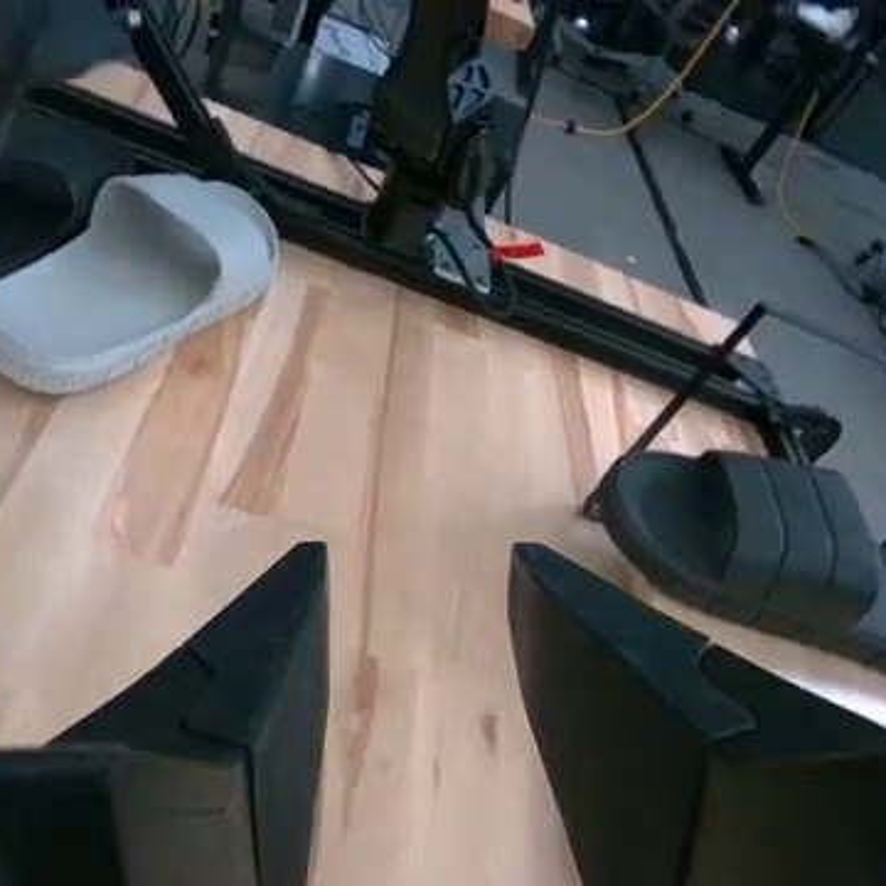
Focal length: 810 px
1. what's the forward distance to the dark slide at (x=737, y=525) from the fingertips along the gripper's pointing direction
Something like 284 mm.
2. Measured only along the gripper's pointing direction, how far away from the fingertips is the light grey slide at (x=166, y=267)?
Still 410 mm.
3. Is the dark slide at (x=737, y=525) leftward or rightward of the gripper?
Right, that's it.
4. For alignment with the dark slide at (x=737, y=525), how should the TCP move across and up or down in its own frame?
Go 187 mm to the right and 137 mm down.
